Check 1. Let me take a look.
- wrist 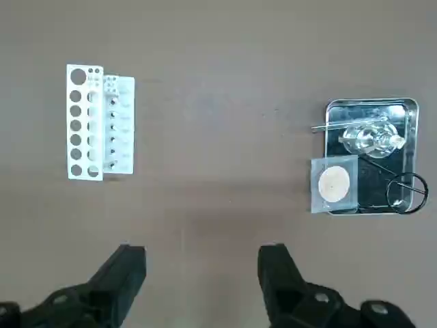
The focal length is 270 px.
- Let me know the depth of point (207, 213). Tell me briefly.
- I'd say 631 mm.
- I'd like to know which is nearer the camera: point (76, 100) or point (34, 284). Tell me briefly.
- It looks like point (76, 100) is nearer.
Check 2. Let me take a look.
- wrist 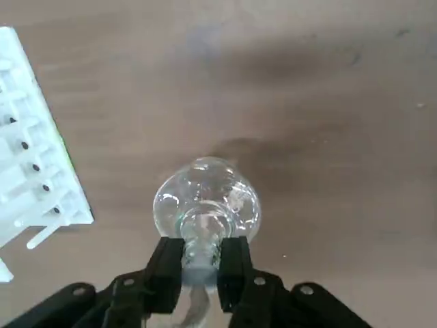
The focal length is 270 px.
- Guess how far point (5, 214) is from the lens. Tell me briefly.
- Maybe 271 mm.
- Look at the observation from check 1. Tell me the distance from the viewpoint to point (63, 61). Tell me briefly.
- That's 588 mm.
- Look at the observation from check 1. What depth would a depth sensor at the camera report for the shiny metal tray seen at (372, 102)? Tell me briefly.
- The camera is 586 mm from the shiny metal tray seen at (372, 102).
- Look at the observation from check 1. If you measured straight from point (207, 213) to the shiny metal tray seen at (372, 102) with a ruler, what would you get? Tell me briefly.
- Around 452 mm.
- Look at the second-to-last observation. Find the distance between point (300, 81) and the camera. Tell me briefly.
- 588 mm, roughly.
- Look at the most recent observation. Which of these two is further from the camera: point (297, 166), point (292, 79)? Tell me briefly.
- Point (297, 166) is farther.
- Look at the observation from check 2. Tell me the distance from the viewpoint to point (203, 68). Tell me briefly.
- Roughly 228 mm.
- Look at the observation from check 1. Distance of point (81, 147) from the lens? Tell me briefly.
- It's 516 mm away.
